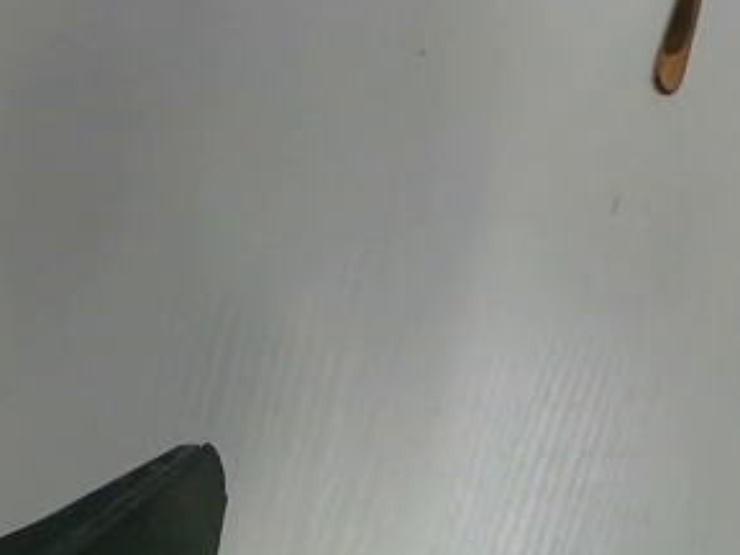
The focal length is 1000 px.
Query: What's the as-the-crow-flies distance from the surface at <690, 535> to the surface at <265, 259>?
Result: 186 millimeters
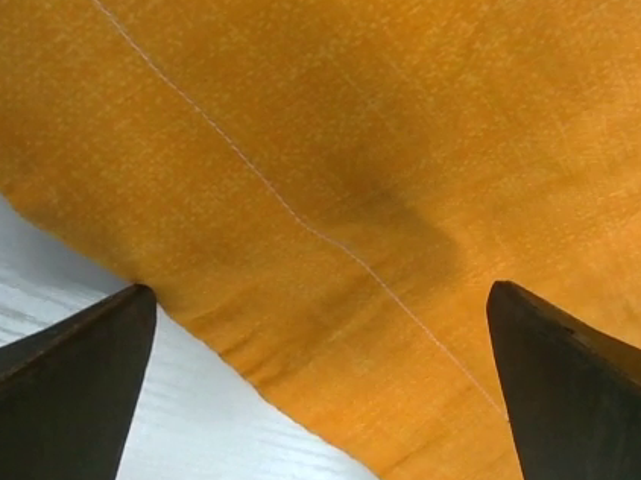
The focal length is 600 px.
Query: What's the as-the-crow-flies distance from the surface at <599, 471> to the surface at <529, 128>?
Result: 88 millimeters
